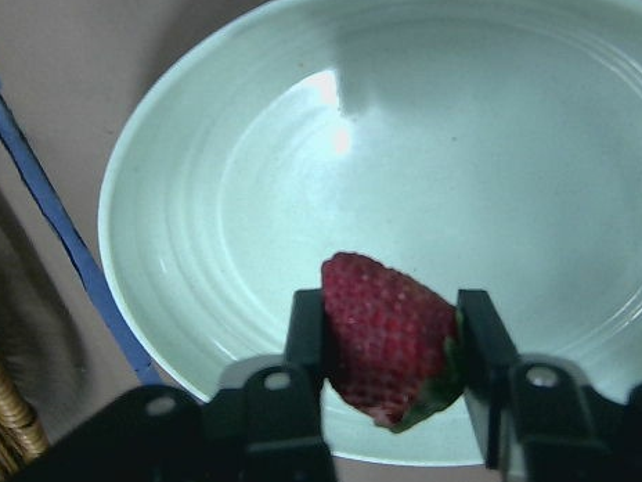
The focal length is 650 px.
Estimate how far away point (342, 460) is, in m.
0.306
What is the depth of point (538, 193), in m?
0.193
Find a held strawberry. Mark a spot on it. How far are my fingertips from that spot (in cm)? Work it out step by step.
Where the fingertips would meet: at (393, 325), depth ≈ 15.9 cm
Held strawberry: at (381, 353), depth ≈ 13.4 cm
Ahead = object depth − fingertip depth = 13.4 − 15.9 = -2.5 cm
Right of the fingertips ≈ -0.4 cm
Down from the fingertips ≈ 0.0 cm
Total distance = √(ahead² + right² + down²) = √((-2.5)² + (-0.4)² + 0.0²) = 2.5 cm
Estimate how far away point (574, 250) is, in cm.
20.6
